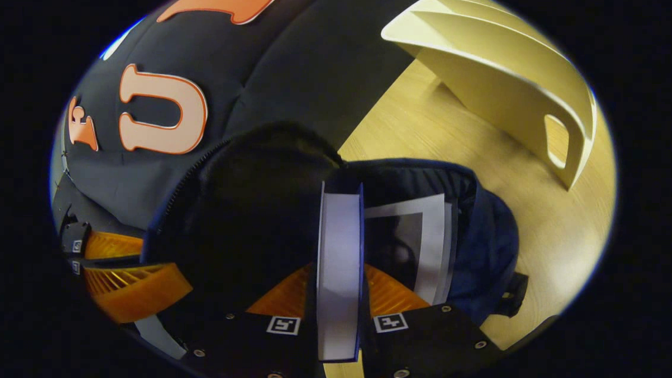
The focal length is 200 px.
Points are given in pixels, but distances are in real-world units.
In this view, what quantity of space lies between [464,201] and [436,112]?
201 millimetres

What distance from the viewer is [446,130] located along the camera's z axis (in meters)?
0.26

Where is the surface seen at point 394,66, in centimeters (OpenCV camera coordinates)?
(15.0, -34.2, 36.7)

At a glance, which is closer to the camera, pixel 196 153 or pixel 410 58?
pixel 410 58

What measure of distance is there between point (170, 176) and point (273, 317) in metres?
0.60

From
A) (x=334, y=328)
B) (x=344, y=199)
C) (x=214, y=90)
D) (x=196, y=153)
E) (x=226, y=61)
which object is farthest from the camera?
(x=196, y=153)

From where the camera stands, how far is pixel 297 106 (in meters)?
0.39

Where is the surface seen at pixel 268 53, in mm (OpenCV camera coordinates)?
(-130, -304, 267)

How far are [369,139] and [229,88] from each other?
1.131 feet

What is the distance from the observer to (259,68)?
29.1 centimetres

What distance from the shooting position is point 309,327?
6.1 cm

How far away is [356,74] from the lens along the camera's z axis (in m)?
0.37

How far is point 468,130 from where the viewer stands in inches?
8.73

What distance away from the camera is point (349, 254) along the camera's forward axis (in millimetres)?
120

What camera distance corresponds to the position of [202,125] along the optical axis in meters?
0.35

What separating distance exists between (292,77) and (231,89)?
133mm

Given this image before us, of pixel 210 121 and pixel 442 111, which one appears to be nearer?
pixel 442 111
